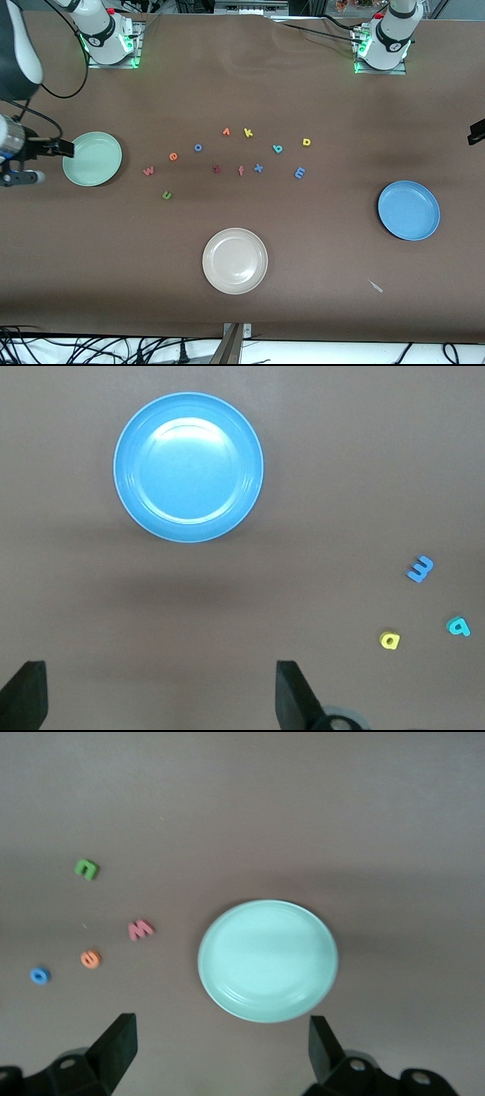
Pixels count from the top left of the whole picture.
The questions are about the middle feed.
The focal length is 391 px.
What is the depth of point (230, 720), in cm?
60.8
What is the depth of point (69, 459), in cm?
53.3
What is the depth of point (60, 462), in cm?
53.4
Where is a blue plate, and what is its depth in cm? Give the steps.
Location: (188, 468)
Edge pixels: (112, 467), (263, 467)
Apparent size = 263 - 112 = 151 px
Real size ≈ 19.9 cm
Distance from the camera = focal length * real size / apparent size = 391 * 19.9 / 151 = 51.5 cm
